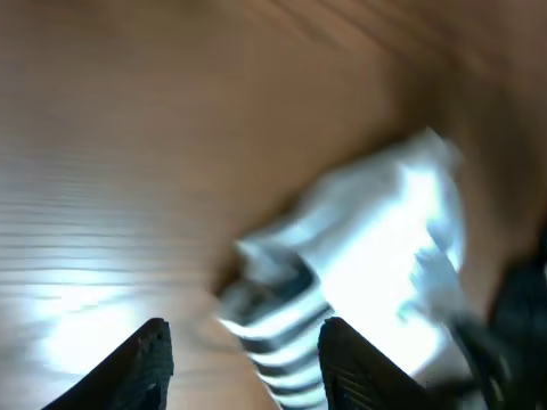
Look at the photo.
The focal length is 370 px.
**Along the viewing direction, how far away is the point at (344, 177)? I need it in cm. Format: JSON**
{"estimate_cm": 30.8}

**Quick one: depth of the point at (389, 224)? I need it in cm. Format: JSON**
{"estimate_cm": 28.9}

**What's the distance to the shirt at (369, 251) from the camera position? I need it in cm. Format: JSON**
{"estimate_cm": 28.2}

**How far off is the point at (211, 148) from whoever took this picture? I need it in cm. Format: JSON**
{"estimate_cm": 24.2}

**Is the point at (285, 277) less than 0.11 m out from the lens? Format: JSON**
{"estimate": false}

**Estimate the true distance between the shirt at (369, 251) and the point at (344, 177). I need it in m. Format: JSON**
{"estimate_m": 0.064}

